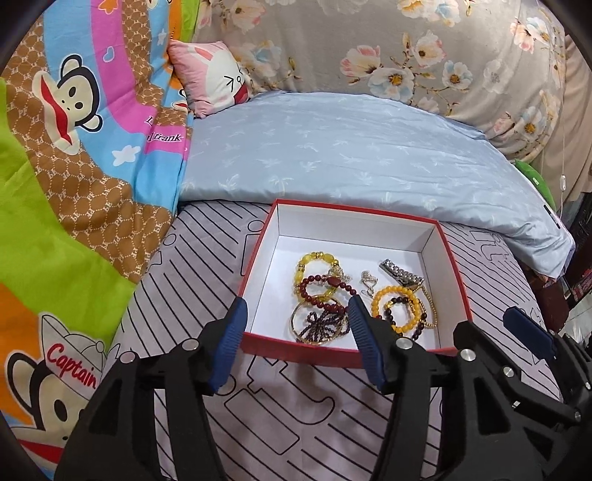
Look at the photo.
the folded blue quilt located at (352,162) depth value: 0.438 m.
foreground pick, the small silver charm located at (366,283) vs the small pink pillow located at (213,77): The small silver charm.
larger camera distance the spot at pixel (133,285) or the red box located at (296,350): The spot at pixel (133,285).
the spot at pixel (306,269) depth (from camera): 0.291 m.
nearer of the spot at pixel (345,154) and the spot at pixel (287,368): The spot at pixel (287,368).
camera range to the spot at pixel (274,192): 0.360 m.
